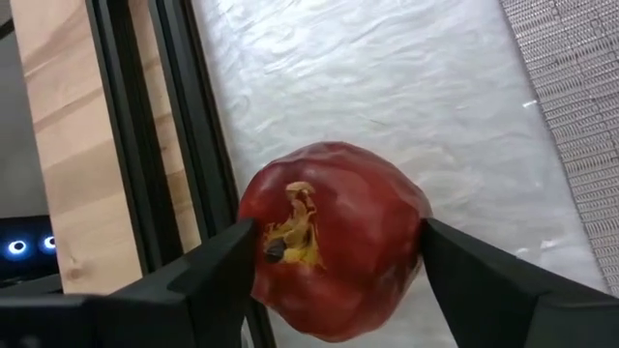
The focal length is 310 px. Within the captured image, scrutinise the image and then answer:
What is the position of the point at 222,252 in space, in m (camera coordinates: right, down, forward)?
(-0.022, 0.019, 0.077)

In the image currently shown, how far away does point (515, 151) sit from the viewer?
0.147m

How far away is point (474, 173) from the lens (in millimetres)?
153

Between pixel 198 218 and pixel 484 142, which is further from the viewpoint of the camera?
pixel 198 218

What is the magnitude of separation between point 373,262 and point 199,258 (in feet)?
0.157

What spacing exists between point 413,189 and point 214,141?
0.125 meters

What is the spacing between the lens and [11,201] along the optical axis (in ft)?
4.500

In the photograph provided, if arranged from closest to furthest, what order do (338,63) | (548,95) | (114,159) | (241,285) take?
(241,285) < (548,95) < (338,63) < (114,159)

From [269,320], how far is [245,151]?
104 millimetres

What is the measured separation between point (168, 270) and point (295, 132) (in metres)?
0.126

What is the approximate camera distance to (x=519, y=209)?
0.480ft

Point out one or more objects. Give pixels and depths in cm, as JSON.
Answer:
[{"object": "red apple", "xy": [329, 252], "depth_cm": 9.3}, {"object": "fruit", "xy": [261, 246], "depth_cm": 10.1}]

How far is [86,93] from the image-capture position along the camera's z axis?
22.7cm

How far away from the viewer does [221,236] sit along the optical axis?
8.9 cm

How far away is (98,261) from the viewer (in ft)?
0.737

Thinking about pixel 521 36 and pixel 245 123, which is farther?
pixel 245 123

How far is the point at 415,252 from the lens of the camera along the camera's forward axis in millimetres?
102

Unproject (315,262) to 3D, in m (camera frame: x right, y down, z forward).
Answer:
(0.001, 0.026, 0.094)
